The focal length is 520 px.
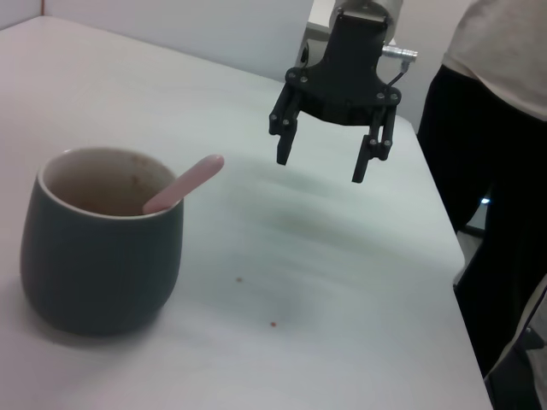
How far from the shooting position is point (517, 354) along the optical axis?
4.297 ft

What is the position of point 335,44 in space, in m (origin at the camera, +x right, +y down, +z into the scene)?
(0.055, -0.131, 0.423)

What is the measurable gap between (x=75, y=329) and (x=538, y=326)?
143.1 cm

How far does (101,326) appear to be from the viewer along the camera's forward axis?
291 mm

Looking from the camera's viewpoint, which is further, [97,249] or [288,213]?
[288,213]

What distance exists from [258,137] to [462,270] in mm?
268

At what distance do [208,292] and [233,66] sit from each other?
0.52 meters

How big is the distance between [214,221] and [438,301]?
0.19 m

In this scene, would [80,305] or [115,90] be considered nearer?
[80,305]

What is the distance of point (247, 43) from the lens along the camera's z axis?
2.562 ft

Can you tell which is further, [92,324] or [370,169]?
[370,169]

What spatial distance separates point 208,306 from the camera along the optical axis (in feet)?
1.15

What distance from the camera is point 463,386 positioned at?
0.35 m

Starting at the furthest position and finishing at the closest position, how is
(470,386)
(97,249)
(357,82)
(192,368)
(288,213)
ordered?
1. (288,213)
2. (357,82)
3. (470,386)
4. (192,368)
5. (97,249)

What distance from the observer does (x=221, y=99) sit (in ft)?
2.24

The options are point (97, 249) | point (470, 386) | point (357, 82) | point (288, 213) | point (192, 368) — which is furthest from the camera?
point (288, 213)

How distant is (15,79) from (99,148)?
1.079ft

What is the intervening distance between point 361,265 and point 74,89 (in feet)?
1.24

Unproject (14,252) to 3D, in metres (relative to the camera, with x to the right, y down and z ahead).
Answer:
(-0.167, 0.030, 0.348)

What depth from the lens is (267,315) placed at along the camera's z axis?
1.171 ft

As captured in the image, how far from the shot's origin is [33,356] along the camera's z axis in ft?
0.93

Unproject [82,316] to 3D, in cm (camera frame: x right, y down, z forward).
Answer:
(-10.0, 5.9, 28.4)

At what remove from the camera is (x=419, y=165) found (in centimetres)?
66.2
